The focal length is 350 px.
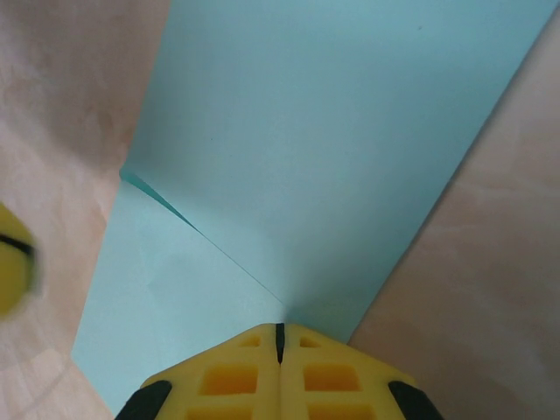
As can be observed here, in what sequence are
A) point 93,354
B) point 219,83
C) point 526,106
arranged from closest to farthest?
point 526,106 → point 219,83 → point 93,354

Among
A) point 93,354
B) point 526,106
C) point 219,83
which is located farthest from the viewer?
point 93,354

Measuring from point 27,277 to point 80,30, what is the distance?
0.101 m

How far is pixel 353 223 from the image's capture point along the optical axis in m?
0.084

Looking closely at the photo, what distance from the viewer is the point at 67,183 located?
143mm

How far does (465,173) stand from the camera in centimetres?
7.1

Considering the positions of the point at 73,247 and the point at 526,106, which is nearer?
the point at 526,106

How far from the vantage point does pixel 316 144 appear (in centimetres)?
8.6

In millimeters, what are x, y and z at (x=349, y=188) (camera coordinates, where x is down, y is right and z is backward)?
(-6, 17, -83)

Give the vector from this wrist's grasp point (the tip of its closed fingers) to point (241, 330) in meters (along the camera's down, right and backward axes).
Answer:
(0.000, -0.012, -0.010)

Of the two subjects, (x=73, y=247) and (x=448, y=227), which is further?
(x=73, y=247)

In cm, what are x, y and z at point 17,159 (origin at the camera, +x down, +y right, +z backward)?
(-2.6, -12.6, -16.2)

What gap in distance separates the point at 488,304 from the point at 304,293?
0.043 m

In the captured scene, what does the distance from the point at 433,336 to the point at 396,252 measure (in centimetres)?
2.0

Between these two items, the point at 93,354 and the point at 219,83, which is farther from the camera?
the point at 93,354

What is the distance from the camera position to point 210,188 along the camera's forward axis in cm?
10.5

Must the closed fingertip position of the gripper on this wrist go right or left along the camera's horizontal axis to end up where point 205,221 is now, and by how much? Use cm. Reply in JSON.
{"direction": "left", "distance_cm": 2.4}

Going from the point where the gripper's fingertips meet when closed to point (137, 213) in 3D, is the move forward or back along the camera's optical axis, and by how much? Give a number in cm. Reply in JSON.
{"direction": "forward", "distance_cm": 2.9}

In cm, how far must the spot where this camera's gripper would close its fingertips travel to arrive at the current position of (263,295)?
1.4

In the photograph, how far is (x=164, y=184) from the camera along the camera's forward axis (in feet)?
0.375

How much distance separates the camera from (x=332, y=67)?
83 millimetres

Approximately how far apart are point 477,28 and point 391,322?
6.5cm

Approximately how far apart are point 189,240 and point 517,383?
0.092m

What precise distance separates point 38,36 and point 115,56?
0.174 ft

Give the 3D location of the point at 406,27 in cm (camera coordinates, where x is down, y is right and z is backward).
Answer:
(-4.0, 2.7, -7.4)

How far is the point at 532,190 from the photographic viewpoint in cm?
6.5

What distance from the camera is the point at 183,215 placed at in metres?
0.111
